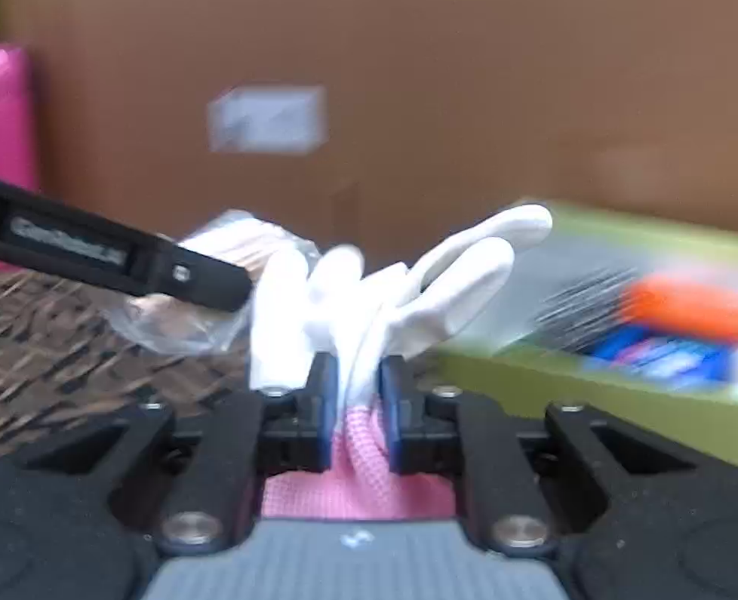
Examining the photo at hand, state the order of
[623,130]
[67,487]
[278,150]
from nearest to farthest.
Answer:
[67,487] < [623,130] < [278,150]

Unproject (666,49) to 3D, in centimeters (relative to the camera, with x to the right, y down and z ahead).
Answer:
(17.9, -14.3, 27.9)

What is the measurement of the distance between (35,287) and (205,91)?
235 millimetres

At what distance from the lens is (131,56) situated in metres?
0.40

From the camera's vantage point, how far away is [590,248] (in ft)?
1.12

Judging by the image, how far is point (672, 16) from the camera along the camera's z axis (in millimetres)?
268

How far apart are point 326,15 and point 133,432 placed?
32.6cm

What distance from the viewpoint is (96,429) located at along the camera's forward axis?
8.2cm

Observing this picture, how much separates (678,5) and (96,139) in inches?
18.35

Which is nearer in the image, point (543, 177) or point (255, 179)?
point (543, 177)

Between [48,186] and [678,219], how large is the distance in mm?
554

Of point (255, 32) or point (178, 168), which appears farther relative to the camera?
point (178, 168)

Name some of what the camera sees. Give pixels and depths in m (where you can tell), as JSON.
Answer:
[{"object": "lime-green box", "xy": [731, 436], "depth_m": 0.217}, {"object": "carpet", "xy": [13, 368], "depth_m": 0.348}, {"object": "crinkled clear bag", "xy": [185, 331]}, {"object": "cardboard carton", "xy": [505, 6], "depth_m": 0.299}, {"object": "white glove", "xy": [429, 285]}]

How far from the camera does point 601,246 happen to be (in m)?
0.34

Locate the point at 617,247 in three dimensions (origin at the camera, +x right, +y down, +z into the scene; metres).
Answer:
(0.158, -0.030, 0.335)

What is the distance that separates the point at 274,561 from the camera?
5.6cm

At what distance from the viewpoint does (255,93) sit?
38.0 centimetres

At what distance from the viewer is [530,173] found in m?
0.35
